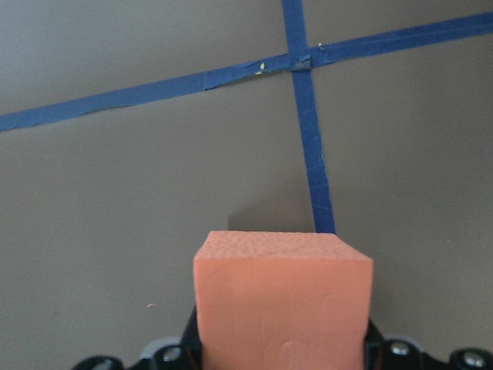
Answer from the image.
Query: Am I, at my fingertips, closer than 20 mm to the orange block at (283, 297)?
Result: no
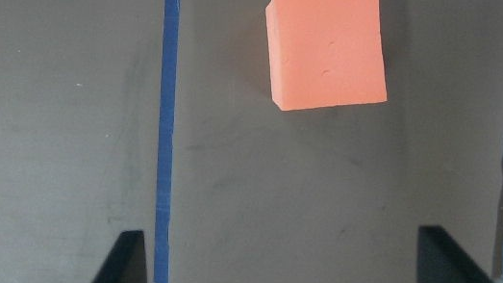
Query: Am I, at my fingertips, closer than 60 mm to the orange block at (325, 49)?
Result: no
